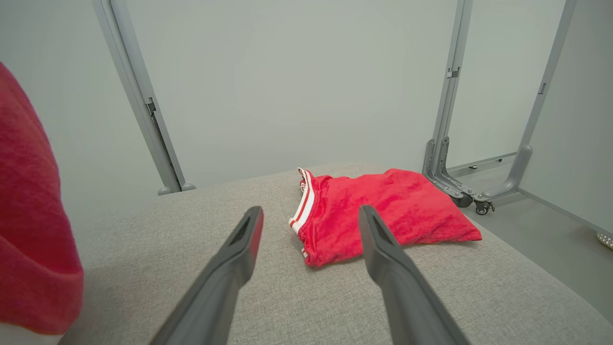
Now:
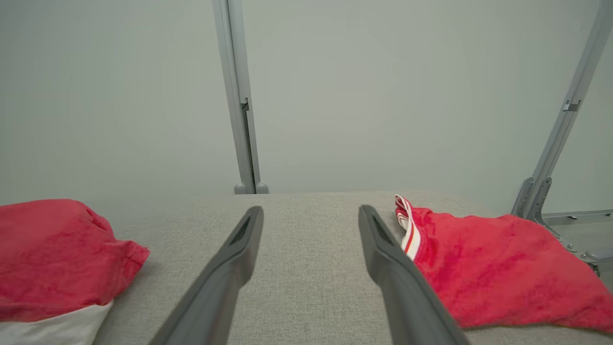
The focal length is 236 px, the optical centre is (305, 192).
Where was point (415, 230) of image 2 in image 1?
[311, 193]
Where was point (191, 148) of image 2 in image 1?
[100, 159]
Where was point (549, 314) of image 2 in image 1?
[411, 236]
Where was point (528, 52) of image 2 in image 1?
[410, 29]
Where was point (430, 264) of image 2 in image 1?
[320, 217]
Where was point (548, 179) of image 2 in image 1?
[446, 138]
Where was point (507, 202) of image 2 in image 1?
[417, 163]
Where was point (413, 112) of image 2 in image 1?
[321, 94]
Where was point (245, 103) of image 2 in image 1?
[150, 103]
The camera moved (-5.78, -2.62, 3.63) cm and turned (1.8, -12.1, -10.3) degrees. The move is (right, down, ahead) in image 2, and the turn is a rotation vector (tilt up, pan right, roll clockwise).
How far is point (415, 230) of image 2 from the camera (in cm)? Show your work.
Same point in image 1: (311, 193)
Lens distortion: small
Without the rotation = (311, 193) rotated by (-1.8, 12.1, 10.3) degrees = (361, 206)
Disparity in x = 361 - 415 = -54 px
Pixels from centre = 361 - 305 = 56 px
Depth = (focal length · move right - pixels from centre · move ahead) / disparity = (236 · (-5.78) - 56 · 3.63) / (-54) = (-1364.08 - 203.28) / (-54) = -1567.36 / (-54) = 29.0 cm
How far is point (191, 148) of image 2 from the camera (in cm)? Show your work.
Same point in image 1: (100, 159)
Lens distortion: small
Without the rotation = (100, 159) rotated by (-1.8, 12.1, 10.3) degrees = (182, 143)
Disparity in x = 182 - 191 = -9 px, too small to triangulate
Estimated depth ≈ 74.0 cm
